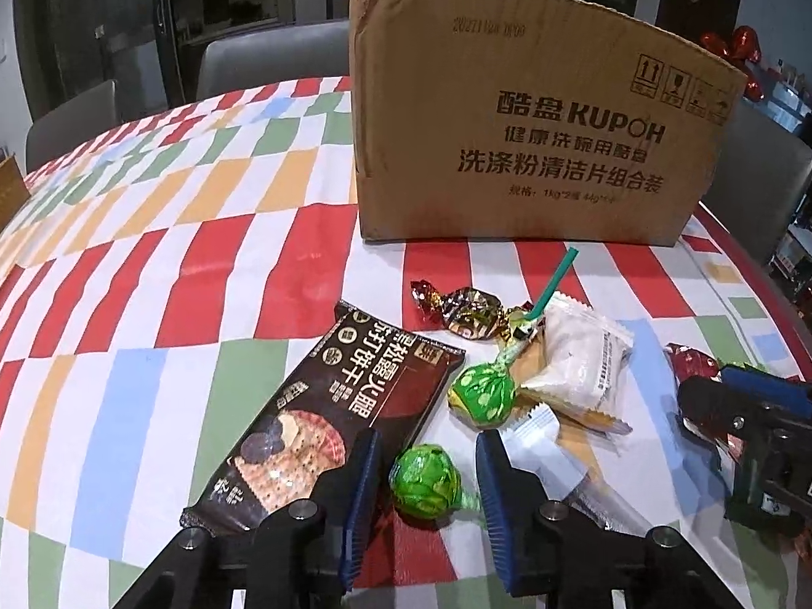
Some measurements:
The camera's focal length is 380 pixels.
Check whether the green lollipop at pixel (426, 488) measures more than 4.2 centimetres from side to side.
no
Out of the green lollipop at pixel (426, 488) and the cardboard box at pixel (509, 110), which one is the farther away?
Of the two, the green lollipop at pixel (426, 488) and the cardboard box at pixel (509, 110), the farther is the cardboard box.
